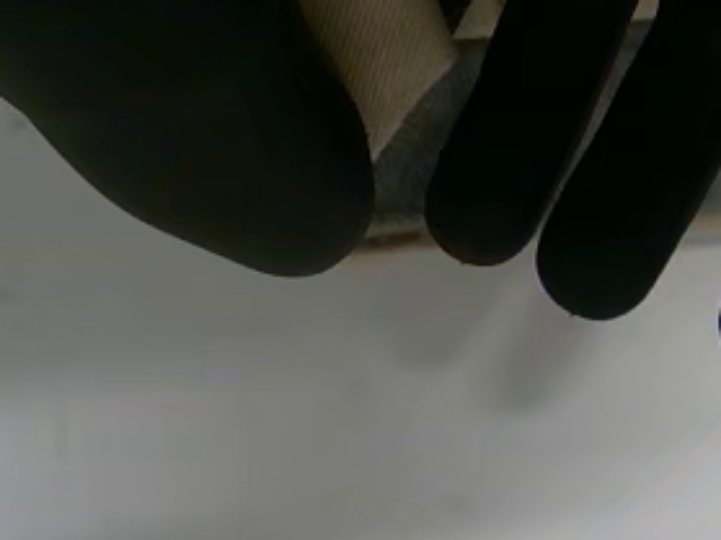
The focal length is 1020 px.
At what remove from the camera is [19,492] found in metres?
0.161

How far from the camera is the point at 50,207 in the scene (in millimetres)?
164

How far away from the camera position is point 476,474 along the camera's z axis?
0.179m

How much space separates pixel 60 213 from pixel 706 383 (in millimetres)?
122

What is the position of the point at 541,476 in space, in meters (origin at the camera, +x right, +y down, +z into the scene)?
(0.033, 0.038, 0.182)

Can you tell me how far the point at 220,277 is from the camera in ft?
0.558

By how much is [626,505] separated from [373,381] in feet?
0.183

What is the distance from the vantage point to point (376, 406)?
6.88 inches

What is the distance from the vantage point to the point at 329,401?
173 mm

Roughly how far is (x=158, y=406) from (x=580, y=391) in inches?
2.96

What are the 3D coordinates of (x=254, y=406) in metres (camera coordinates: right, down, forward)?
(-0.017, 0.023, 0.170)

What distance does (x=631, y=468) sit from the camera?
187 mm

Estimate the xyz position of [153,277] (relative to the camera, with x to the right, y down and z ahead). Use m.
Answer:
(-0.032, 0.002, 0.167)

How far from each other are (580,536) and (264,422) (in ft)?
0.207

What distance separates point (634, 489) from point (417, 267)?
2.37 inches

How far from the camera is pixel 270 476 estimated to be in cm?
17.0

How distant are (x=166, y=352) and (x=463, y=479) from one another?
56mm

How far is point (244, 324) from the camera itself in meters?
0.170
